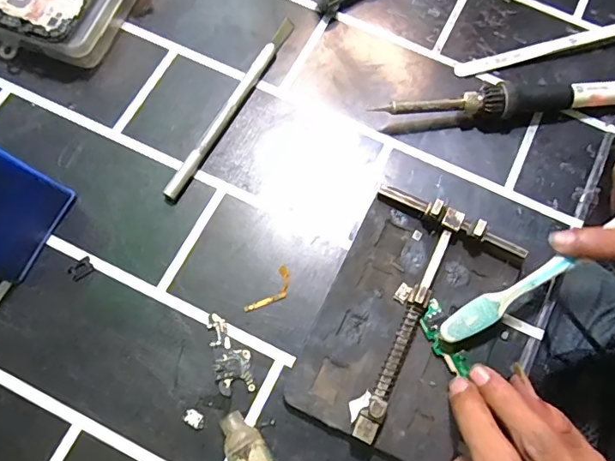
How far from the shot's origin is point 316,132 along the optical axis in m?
0.302

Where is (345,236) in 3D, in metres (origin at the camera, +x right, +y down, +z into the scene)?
(0.022, 0.003, 0.278)

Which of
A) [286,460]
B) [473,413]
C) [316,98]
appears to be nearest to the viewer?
[473,413]

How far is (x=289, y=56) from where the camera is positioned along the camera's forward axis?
1.045 feet

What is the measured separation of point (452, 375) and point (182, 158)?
0.195 meters

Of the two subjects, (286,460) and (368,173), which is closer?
(286,460)

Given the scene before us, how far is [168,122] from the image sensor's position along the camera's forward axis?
12.11 inches

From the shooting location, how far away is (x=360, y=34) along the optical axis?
0.321m

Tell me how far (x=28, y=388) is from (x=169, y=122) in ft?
0.535

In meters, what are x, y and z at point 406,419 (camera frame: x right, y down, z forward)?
(0.050, 0.094, 0.242)

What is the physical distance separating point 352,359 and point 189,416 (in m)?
0.085

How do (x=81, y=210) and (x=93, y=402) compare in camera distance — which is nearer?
(x=93, y=402)

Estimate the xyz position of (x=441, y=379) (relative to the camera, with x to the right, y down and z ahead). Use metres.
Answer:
(0.068, 0.075, 0.246)

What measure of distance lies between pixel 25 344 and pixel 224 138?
0.506ft

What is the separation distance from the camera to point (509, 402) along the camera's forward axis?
225mm

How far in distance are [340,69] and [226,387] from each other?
20.2cm

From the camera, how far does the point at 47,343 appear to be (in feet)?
0.878

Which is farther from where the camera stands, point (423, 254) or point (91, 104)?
point (91, 104)

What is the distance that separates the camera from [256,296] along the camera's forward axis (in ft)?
0.886

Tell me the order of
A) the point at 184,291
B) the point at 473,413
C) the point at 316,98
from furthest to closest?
the point at 316,98 → the point at 184,291 → the point at 473,413

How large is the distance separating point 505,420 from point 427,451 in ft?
0.133

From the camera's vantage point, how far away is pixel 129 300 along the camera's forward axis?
0.898 feet

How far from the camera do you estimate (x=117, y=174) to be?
30.0 centimetres
